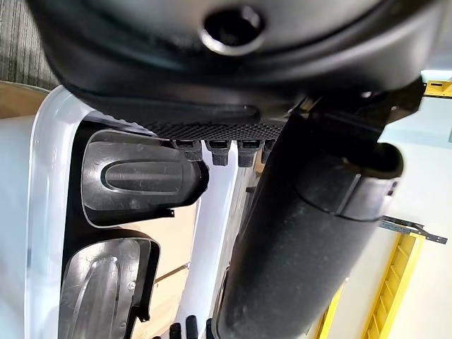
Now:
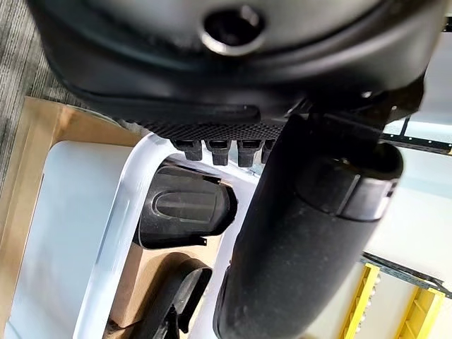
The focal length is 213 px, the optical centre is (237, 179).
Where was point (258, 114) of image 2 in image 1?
on the gripper
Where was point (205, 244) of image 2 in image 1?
[172, 215]
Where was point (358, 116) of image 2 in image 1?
on the gripper
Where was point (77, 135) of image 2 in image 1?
[3, 111]
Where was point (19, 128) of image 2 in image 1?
out of view
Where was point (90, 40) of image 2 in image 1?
on the gripper
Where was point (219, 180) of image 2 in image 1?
hidden
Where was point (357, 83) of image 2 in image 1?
on the gripper
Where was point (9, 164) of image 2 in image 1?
out of view
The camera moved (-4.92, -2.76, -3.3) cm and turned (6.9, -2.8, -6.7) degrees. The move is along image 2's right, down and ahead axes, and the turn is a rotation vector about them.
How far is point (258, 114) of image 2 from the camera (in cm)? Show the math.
Match in image 1: it moves with the camera, so can't triangulate
Estimated depth ≈ 6.2 cm
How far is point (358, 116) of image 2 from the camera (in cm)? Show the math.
Match in image 1: it moves with the camera, so can't triangulate
Estimated depth ≈ 5.8 cm
